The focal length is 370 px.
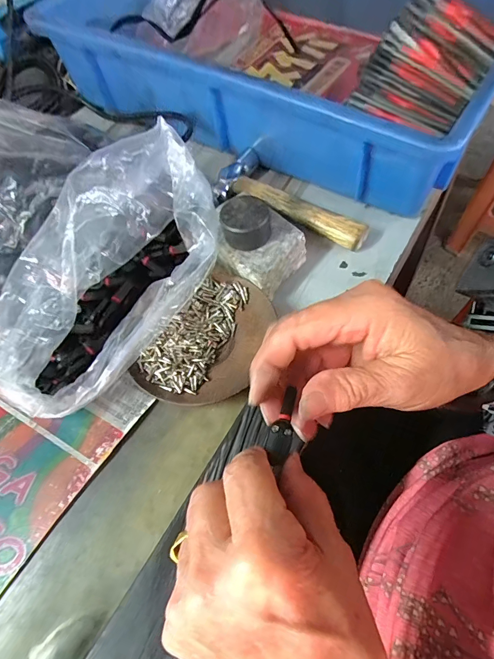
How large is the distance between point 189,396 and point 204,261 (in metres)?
0.113

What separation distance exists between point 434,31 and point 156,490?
1.618 ft

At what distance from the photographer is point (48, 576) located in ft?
0.712

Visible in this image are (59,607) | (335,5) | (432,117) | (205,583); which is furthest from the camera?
(335,5)

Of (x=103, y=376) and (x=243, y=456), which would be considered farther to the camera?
(x=103, y=376)

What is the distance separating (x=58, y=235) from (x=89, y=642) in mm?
254

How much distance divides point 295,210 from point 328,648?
329mm

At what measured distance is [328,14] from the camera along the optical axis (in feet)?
1.788

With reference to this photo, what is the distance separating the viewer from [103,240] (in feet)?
1.054

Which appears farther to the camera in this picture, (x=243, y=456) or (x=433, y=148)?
(x=433, y=148)

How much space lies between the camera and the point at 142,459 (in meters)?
0.253

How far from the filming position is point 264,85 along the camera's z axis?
343 mm

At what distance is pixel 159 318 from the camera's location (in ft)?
0.986

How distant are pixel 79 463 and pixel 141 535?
0.069 meters

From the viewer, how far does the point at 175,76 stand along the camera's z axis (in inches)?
15.58

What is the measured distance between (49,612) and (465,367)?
0.276 metres

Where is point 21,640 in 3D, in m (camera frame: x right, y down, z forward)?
(-0.132, 0.184, 0.197)

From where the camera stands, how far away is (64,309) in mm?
279

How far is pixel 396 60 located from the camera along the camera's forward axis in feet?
1.338

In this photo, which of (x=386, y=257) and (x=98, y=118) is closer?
(x=386, y=257)

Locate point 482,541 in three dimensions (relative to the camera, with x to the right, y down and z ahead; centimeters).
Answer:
(15.0, 13.5, 19.7)

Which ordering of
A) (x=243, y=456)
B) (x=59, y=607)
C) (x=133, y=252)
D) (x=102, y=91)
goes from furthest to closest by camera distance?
(x=102, y=91) > (x=133, y=252) > (x=59, y=607) > (x=243, y=456)

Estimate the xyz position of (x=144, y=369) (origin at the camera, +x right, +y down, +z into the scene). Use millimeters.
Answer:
(-73, 35, 281)
